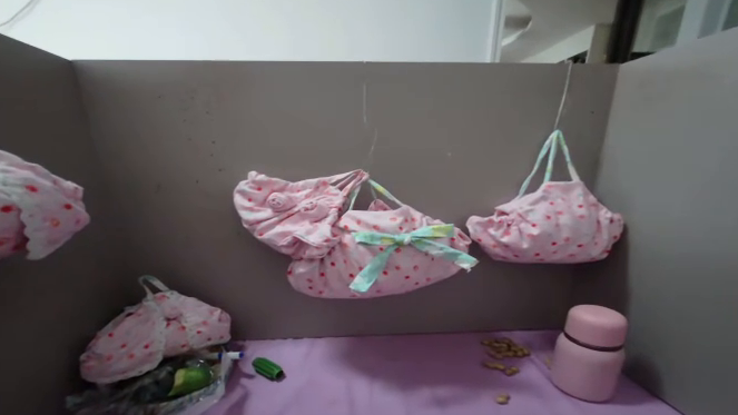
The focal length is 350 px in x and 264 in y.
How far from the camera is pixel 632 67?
1.797 ft

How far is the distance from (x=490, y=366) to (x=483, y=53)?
7.389 feet

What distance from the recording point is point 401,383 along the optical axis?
0.50 metres

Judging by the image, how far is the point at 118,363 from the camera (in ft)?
1.33

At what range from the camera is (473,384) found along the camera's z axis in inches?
19.68

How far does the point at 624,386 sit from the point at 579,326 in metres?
0.16

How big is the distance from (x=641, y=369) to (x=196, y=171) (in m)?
0.77

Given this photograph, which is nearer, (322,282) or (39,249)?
(39,249)

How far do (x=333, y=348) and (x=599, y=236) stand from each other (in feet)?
1.59

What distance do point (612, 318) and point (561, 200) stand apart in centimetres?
22.3

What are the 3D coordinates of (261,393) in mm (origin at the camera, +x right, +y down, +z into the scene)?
(-153, 354, 460)

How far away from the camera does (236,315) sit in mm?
588

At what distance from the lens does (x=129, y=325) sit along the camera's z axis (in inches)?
17.42

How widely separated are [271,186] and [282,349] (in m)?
0.38

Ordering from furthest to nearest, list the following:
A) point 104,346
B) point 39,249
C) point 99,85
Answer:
point 99,85 > point 104,346 > point 39,249

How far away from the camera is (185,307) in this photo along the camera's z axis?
1.638 ft

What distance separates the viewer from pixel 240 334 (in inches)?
23.78

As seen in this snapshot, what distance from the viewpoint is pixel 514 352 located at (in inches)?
23.27

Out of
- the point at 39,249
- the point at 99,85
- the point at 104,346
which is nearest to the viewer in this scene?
the point at 39,249

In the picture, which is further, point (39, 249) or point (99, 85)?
point (99, 85)

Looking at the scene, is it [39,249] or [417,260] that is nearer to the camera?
[39,249]

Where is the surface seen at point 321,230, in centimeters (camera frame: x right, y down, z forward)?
(-6.1, 4.0, 43.6)

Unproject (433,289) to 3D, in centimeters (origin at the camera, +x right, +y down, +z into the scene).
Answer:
(11.8, 20.2, 63.4)
